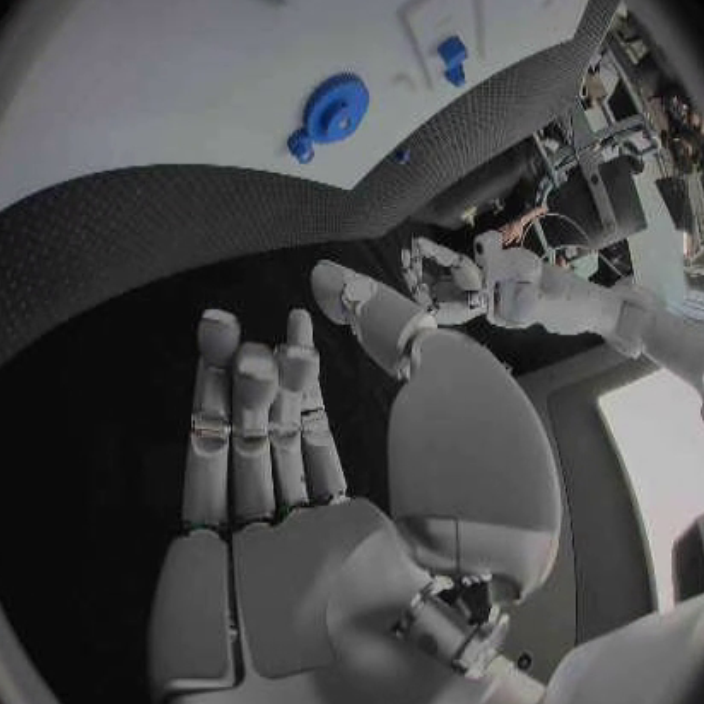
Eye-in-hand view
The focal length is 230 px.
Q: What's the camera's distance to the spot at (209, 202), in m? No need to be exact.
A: 0.18
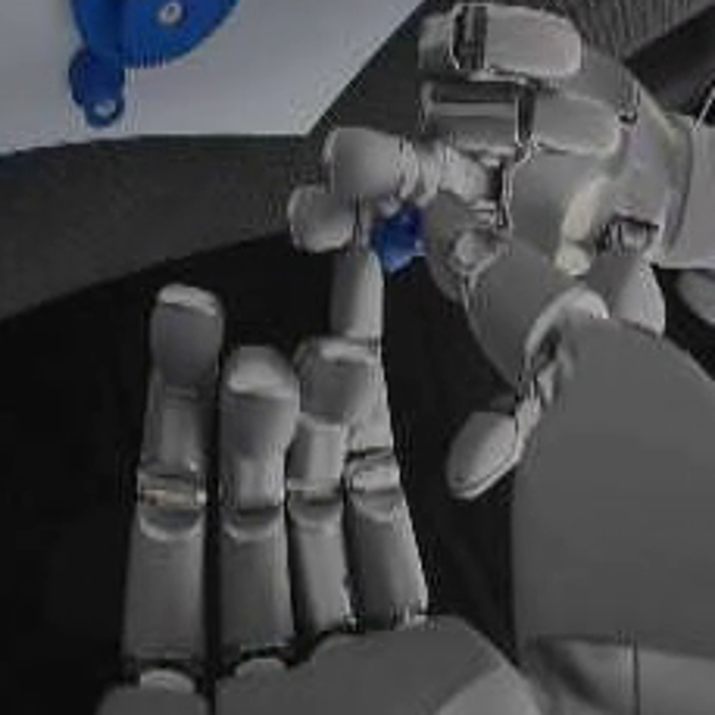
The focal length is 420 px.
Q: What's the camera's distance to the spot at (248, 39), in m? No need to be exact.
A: 0.18
